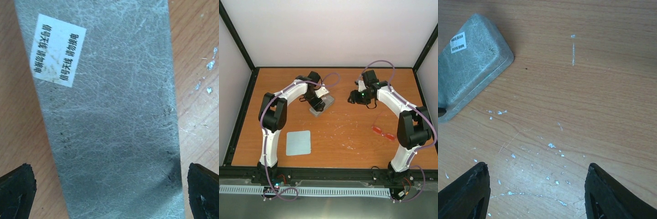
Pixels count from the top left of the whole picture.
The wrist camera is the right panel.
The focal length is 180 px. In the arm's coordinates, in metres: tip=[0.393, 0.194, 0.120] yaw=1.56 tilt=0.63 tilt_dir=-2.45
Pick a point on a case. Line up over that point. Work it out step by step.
Case: pixel (464, 68)
Spot straight below the gripper: (580, 137)
Offset right in the picture ≈ -0.131 m
Offset up in the picture ≈ 0.081 m
Picture right, in the arm's axes = (cos(yaw), sin(yaw)) = (cos(1.56), sin(1.56)) = (0.011, 1.000)
Picture up, in the arm's axes = (-sin(yaw), cos(yaw)) = (-1.000, 0.011)
Move = offset right * picture right + offset up * picture up = -0.131 * (0.011, 1.000) + 0.081 * (-1.000, 0.011) = (-0.082, -0.130) m
Goal = tip + move = (0.393, 0.194) + (-0.082, -0.130) = (0.311, 0.064) m
Length of the move = sqrt((-0.082)^2 + (-0.130)^2) = 0.154 m
Lined up to begin with (within 0.02 m)? 0.154 >= 0.02, so no
